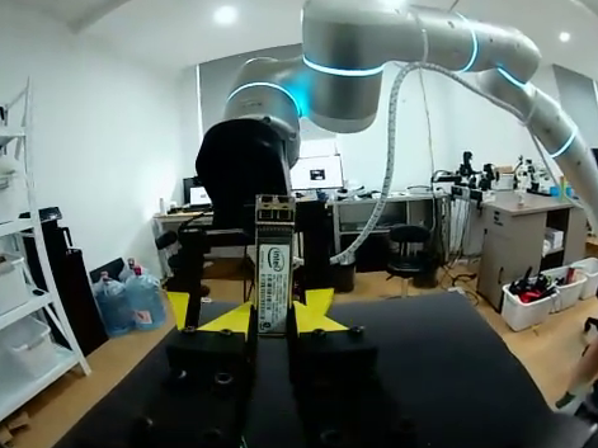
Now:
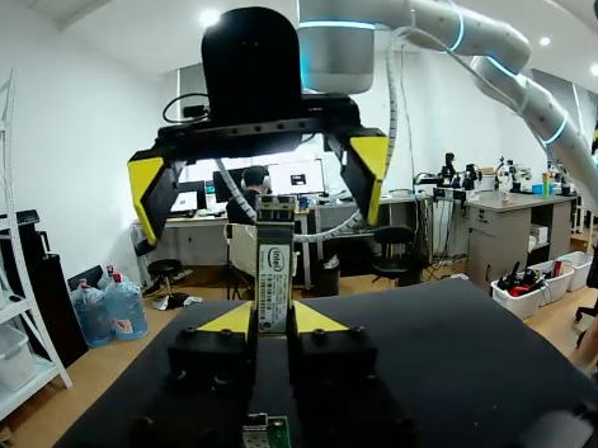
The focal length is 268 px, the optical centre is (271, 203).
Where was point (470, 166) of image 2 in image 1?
[487, 166]
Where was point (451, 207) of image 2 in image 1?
[468, 206]
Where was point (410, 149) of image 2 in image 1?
[430, 145]
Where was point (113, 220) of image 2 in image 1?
[135, 214]
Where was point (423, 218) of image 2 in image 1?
[441, 216]
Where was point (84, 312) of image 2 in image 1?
[105, 304]
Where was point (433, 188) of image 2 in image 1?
[451, 186]
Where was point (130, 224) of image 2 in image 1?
[151, 217]
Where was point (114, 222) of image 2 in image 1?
[136, 216]
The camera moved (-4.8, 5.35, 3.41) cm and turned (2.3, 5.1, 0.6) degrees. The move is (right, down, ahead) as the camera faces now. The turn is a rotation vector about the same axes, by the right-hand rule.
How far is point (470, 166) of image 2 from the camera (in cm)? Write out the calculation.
In image 1: (487, 166)
Lens distortion: too large to triangulate
Depth by eye ≈ 166.1 cm
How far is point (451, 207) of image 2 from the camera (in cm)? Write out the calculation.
In image 1: (468, 206)
Lens distortion: too large to triangulate
Depth by eye ≈ 228.1 cm
